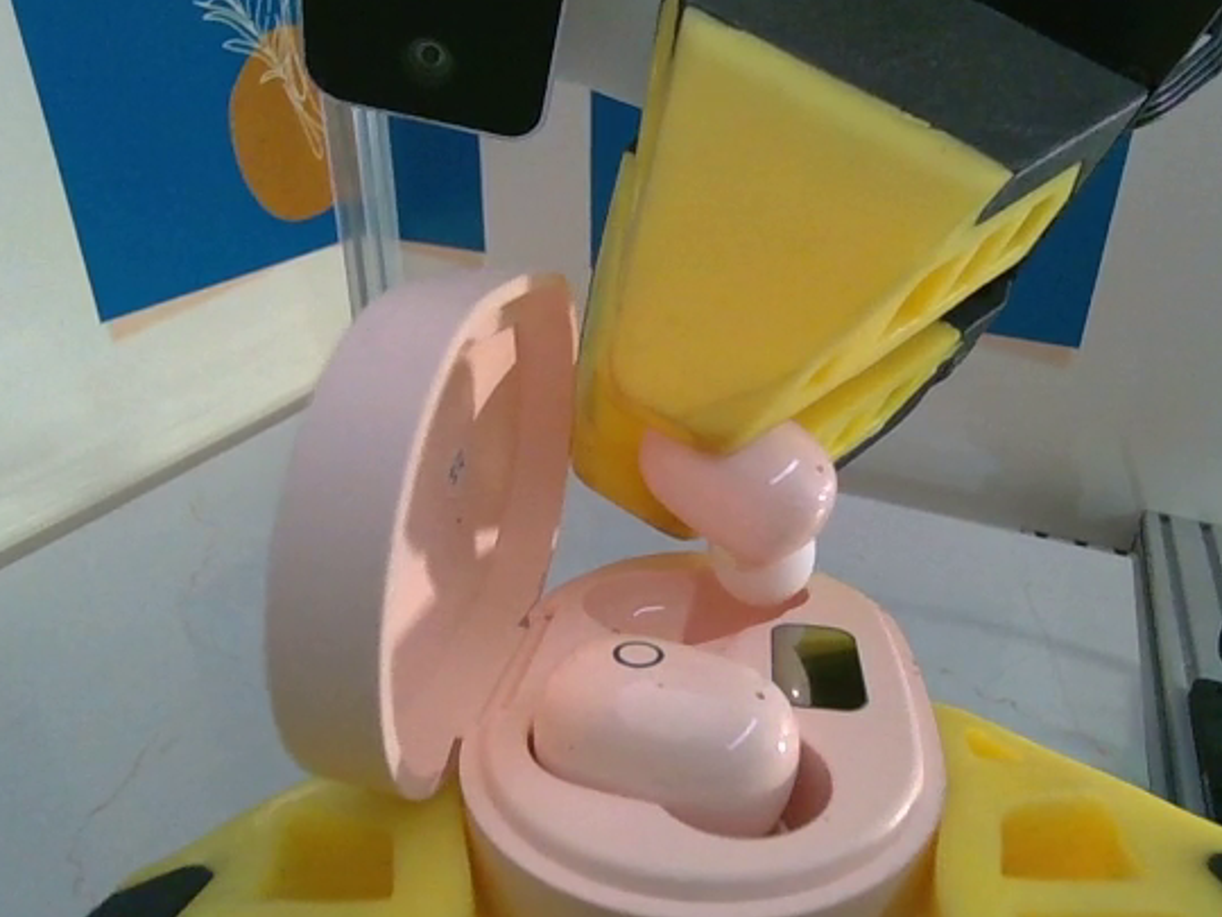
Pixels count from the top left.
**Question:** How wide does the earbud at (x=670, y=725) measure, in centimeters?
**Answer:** My estimate is 1.3 cm.

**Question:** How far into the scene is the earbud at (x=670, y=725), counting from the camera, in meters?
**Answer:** Its depth is about 0.066 m.

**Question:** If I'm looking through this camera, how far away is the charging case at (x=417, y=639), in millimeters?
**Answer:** Its depth is about 73 mm.

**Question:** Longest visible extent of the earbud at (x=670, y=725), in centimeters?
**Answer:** Roughly 2.1 cm at its longest.

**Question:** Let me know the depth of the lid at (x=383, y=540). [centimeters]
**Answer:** It's about 5.7 cm away.

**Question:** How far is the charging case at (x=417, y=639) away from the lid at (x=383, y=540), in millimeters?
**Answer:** My estimate is 19 mm.

